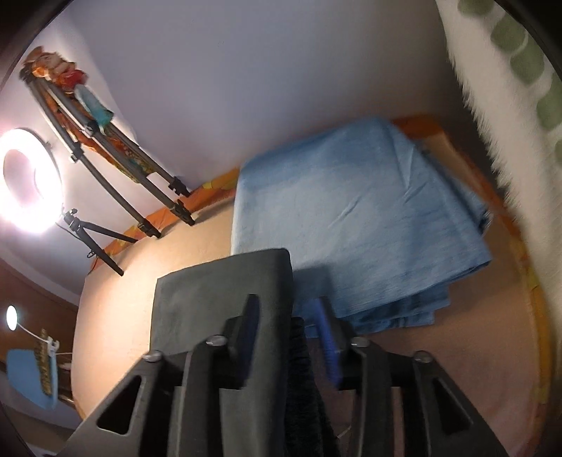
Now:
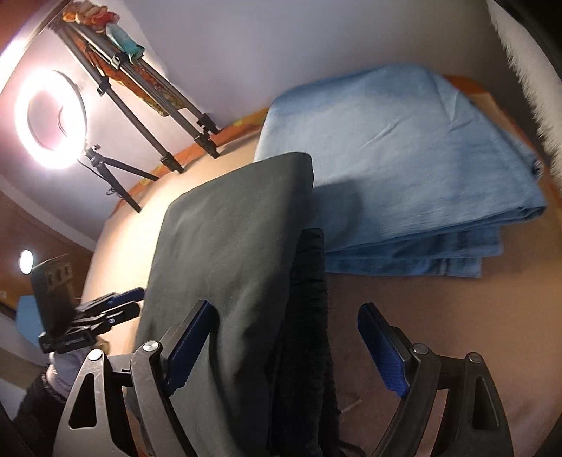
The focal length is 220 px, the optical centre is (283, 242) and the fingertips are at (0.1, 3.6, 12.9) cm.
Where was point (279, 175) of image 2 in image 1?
[265, 275]
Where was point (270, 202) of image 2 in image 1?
[260, 298]
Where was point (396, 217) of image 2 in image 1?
[360, 296]
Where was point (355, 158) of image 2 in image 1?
[323, 240]
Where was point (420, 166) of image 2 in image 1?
[378, 246]
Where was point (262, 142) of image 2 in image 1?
[237, 221]
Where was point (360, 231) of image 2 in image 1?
[332, 310]
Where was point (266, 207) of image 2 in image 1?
[257, 302]
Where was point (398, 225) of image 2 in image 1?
[362, 303]
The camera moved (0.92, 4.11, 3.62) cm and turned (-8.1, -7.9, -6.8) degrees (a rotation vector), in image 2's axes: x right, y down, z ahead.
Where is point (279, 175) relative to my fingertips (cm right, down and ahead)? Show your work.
Same point in image 1: (265, 275)
Lens distortion: small
Corrected for the turn = (265, 275) rotated by (8.1, 7.9, 6.8) degrees = (293, 243)
Disparity in y = 243 - 175 = 68 px
Pixels from centre = 243 - 242 = 1 px
Depth = (focal length * move down - pixels from centre * move ahead) / disparity = (220 * 4.11 - 1 * 3.62) / 68 = (904.2 - 3.62) / 68 = 900.58 / 68 = 13.2 cm
Right of the camera ≈ -0.3 cm
Down from the camera ≈ -4.2 cm
Offset = (right, down, depth) - fingertips = (-0.3, -4.2, 13.2) - (0.1, 3.6, 12.9) = (-0.4, -7.8, 0.3) cm
Between the fingers? no
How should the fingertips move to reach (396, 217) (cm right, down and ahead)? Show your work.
Same point in image 1: (360, 296)
Lens distortion: too large to triangulate
Depth ≈ 11.3 cm
Right of the camera ≈ 6.5 cm
Down from the camera ≈ -1.5 cm
Offset = (right, down, depth) - fingertips = (6.5, -1.5, 11.3) - (0.1, 3.6, 12.9) = (6.4, -5.1, -1.6) cm
Between the fingers? no
